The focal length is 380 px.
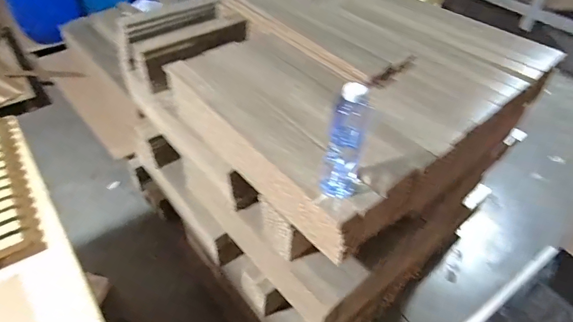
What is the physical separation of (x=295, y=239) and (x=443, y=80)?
22.54 inches

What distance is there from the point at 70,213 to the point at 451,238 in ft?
5.416

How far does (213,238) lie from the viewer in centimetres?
120.7

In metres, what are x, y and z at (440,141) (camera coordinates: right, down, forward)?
(0.340, -0.043, 0.836)

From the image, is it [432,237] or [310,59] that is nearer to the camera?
[310,59]

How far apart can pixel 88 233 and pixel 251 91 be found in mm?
1174

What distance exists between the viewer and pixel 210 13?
1.315m

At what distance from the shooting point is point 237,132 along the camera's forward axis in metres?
0.852

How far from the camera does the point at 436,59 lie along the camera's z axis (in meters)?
1.070

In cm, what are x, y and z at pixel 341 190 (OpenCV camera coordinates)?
(10.5, 5.5, 72.2)

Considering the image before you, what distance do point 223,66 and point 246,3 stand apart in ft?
1.210

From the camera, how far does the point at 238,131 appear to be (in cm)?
85.0

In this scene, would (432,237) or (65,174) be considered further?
(65,174)

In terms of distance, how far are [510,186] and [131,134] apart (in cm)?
192.3

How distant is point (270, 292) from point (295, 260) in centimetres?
17.9

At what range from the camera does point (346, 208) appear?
0.710 meters

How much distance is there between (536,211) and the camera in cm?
166.1

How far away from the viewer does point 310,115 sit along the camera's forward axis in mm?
901

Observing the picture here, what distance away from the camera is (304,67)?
3.457ft

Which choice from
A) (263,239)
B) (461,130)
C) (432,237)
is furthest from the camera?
(432,237)

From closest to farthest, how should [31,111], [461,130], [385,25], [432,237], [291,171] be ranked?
[291,171] < [461,130] < [385,25] < [432,237] < [31,111]

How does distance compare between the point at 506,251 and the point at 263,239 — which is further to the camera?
the point at 506,251

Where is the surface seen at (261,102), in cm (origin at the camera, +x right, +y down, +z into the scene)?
(-6.2, -14.6, 93.9)
